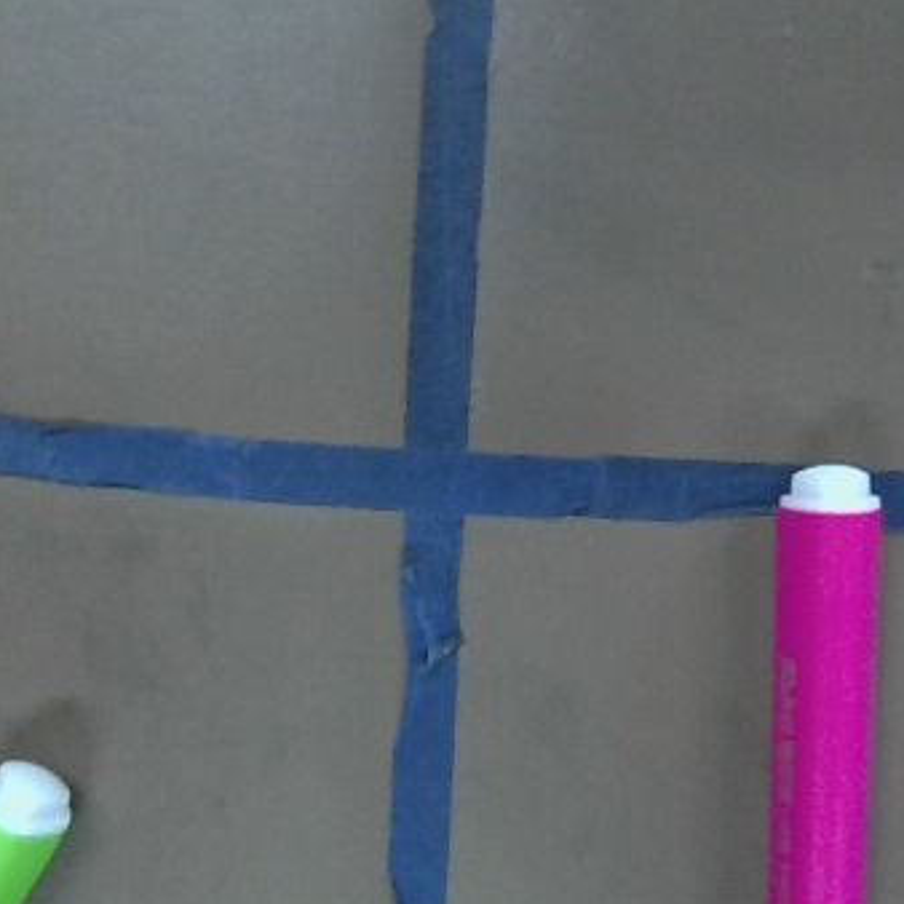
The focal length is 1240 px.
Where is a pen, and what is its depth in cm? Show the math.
Position in the image: (827, 512)
Opposite edges: (771, 828), (865, 830)
Span in the image = √((865 - 771)² + (830 - 828)²) = 94 px
True span ≈ 1.5 cm
Depth = focal length · true span / span in the image = 1240 · 1.5 / 94 = 19.8 cm
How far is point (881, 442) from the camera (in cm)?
19.7
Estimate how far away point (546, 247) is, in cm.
19.3
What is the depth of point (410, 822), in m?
0.205
